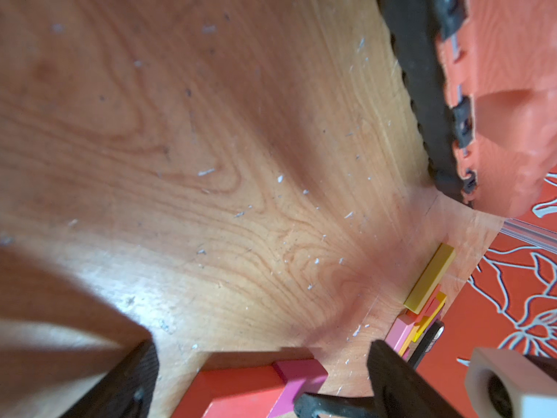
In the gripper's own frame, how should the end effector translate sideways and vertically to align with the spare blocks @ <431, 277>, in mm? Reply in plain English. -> To center the spare blocks @ <431, 277> on the tool axis, the gripper moves 211 millimeters to the right and 115 millimeters down.
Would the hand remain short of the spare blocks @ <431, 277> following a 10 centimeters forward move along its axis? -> Yes.
